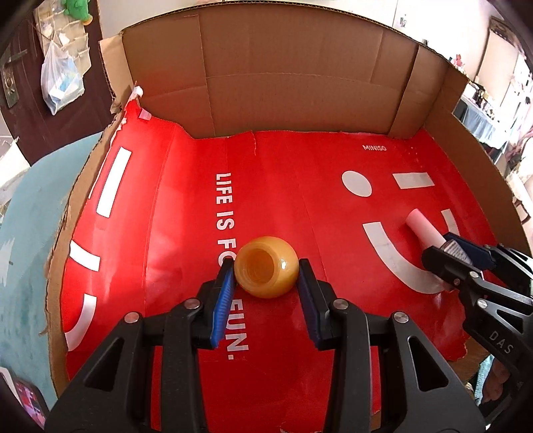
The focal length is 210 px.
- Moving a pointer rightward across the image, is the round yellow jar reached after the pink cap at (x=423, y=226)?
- No
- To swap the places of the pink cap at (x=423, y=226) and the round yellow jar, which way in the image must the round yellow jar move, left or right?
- Right
